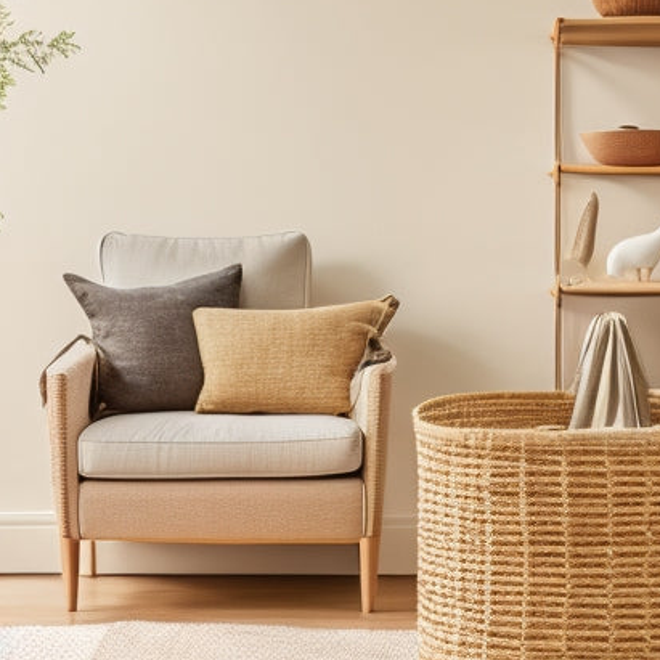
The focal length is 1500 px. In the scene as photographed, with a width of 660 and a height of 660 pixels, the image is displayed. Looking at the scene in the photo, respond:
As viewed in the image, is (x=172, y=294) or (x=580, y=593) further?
(x=172, y=294)

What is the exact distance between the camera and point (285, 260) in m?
4.24

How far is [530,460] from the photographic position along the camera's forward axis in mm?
3013

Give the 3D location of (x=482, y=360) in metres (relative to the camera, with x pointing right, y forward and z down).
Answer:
(0.45, 4.40, 0.09)

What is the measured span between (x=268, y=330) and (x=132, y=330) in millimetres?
370

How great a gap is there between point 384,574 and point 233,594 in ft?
1.57

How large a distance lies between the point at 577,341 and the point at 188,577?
4.31 feet

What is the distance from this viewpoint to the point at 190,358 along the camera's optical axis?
4.10 m

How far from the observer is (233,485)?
3.79 metres

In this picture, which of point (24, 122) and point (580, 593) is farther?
point (24, 122)

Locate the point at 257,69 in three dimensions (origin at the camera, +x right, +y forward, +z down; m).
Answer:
(-0.21, 4.40, -0.76)

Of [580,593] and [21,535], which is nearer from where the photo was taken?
[580,593]

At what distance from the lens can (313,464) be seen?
3.77 meters

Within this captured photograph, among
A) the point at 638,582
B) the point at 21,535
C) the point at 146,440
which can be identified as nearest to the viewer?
the point at 638,582

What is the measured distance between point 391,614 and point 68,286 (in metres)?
1.30

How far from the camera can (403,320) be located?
4.41 m

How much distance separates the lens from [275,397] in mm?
4002

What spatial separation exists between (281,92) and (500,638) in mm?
1926

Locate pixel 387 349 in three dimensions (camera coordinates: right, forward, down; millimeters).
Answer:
(160, 4161, 53)

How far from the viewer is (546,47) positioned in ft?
14.2

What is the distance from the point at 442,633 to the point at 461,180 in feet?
5.30

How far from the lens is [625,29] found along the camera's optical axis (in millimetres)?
4062

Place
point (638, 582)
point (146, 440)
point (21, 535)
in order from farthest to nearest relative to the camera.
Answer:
point (21, 535), point (146, 440), point (638, 582)
